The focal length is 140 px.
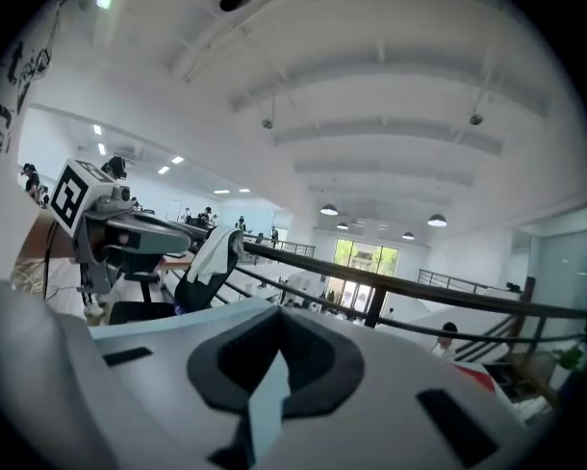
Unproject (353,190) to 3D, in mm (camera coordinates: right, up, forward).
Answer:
(2253, 1670, 5123)

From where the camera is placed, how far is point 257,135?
324.0cm

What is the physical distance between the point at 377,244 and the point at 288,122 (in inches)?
213.22

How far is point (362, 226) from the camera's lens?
6015mm

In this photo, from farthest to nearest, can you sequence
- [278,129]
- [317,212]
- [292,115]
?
[317,212] → [278,129] → [292,115]

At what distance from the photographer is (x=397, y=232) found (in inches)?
211.13

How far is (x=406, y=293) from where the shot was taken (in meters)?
0.59

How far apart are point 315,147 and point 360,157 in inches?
51.84

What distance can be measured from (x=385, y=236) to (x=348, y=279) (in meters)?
6.00

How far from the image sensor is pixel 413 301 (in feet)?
13.69

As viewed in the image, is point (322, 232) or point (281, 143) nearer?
point (281, 143)

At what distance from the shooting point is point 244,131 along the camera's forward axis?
113.71 inches

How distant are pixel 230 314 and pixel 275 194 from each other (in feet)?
13.59

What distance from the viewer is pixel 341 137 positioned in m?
3.18

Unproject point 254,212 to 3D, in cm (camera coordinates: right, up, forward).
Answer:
(-146.7, 86.0, 530.8)

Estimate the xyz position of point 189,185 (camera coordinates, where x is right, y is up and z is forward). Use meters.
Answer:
(-3.690, 1.796, 4.301)

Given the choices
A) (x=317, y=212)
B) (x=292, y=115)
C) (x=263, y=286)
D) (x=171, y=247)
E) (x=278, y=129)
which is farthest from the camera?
(x=317, y=212)

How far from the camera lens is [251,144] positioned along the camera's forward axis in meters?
3.16

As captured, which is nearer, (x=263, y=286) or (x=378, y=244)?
(x=263, y=286)

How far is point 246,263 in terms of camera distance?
445.7cm

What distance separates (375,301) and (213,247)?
3.278ft

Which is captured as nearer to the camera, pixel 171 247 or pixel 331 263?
pixel 171 247

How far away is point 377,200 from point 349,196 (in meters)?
1.12
